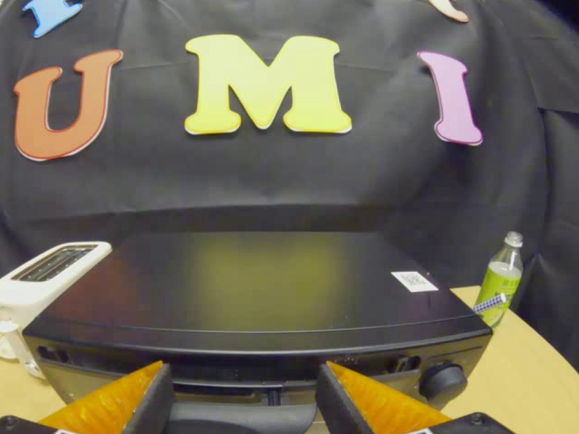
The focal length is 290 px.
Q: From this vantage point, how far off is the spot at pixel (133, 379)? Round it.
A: approximately 10 cm
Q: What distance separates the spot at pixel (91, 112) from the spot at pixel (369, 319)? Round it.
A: approximately 70 cm
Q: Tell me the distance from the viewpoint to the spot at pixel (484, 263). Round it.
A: approximately 75 cm
